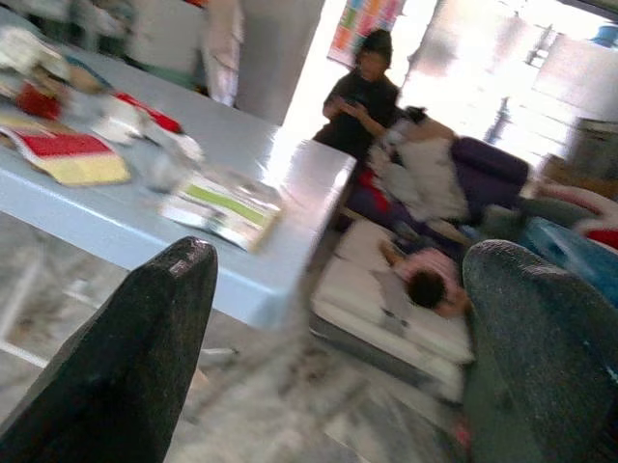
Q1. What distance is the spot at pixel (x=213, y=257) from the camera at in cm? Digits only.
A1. 9.8

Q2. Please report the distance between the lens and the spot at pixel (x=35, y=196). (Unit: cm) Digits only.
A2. 33.7

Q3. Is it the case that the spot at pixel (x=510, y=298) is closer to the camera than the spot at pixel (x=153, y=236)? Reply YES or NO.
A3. YES

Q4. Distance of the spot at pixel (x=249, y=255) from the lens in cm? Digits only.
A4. 36.5

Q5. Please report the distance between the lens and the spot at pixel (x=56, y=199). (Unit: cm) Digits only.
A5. 33.5

